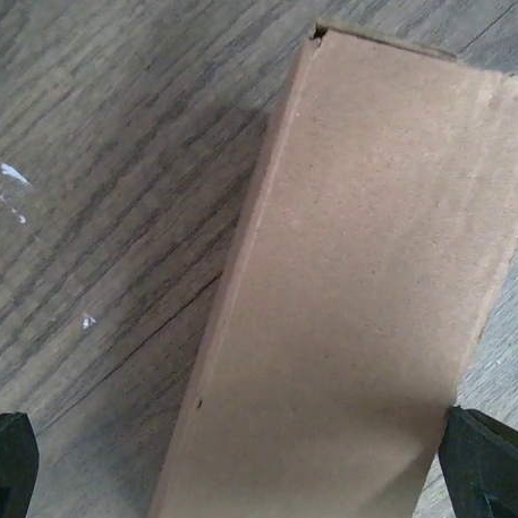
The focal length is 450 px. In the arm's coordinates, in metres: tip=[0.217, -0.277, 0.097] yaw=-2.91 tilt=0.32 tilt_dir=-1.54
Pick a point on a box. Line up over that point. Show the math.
Box: pixel (406, 161)
Where the gripper would land: (238, 437)
Offset right in the picture ≈ 0.032 m
Offset up in the picture ≈ 0.057 m
Picture right, in the arm's axes = (cos(yaw), sin(yaw)) = (cos(-2.91), sin(-2.91)) = (-0.973, -0.230)
Picture up, in the arm's axes = (-sin(yaw), cos(yaw)) = (0.230, -0.973)
Move = offset right · picture right + offset up · picture up = 0.032 · (-0.973, -0.230) + 0.057 · (0.230, -0.973) = (-0.018, -0.063) m
New position = tip + move = (0.217, -0.277) + (-0.018, -0.063) = (0.199, -0.340) m
Length of the move = √((-0.018)² + (-0.063)²) = 0.066 m
Lined up already (within 0.02 m)? 0.066 ≥ 0.02, so no
